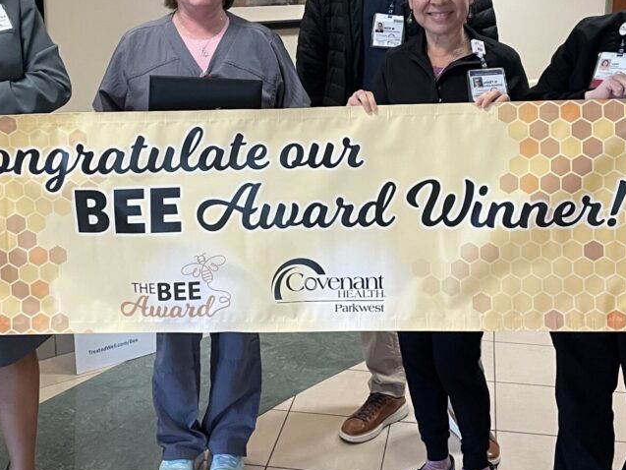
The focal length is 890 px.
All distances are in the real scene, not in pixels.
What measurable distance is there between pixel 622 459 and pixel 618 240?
1.12 meters

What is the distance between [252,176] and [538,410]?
161 centimetres

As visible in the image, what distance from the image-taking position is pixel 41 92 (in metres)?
2.08

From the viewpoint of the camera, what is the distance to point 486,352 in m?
3.60

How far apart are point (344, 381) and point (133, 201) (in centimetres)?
155

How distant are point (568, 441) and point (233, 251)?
935mm

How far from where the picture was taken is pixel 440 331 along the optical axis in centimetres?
216

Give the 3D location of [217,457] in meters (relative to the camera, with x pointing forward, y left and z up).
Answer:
(2.61, 0.28, -0.65)

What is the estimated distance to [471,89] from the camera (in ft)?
6.71

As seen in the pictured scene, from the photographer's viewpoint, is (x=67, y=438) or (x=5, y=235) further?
(x=67, y=438)

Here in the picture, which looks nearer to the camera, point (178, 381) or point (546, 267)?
point (546, 267)

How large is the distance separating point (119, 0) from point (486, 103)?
1919 millimetres

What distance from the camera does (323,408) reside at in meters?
3.12

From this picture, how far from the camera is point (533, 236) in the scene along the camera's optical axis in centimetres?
198

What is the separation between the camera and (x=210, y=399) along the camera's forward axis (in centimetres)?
262

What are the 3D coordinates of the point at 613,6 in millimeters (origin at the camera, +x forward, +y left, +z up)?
(5477, -1850, 1407)

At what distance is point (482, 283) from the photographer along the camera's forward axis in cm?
201

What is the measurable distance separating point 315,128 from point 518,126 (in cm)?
44

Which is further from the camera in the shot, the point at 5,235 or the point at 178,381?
the point at 178,381

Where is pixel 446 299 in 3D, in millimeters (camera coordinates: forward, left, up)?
(2027, -301, -145)

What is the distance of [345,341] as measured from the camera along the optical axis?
3.68m
